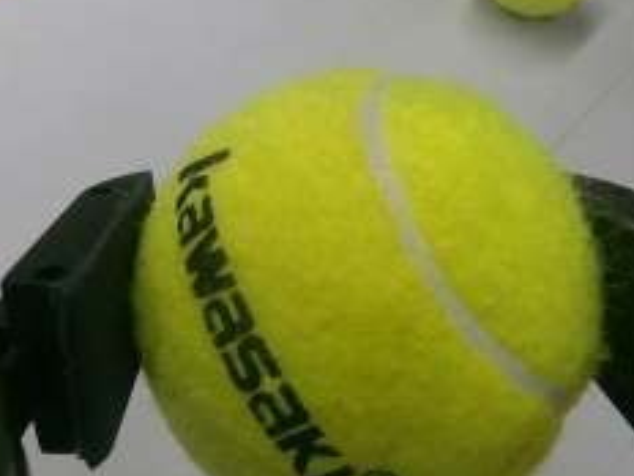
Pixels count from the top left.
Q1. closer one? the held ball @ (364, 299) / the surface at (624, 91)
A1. The held ball @ (364, 299).

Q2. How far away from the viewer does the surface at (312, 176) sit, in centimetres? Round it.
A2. 8 cm.

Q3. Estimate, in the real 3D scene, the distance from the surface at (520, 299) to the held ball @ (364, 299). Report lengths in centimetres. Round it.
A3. 2 cm.

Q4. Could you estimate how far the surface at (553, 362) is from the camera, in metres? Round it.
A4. 0.08 m.

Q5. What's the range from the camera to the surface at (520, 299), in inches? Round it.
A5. 3 in.

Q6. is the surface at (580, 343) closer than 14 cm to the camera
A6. Yes.

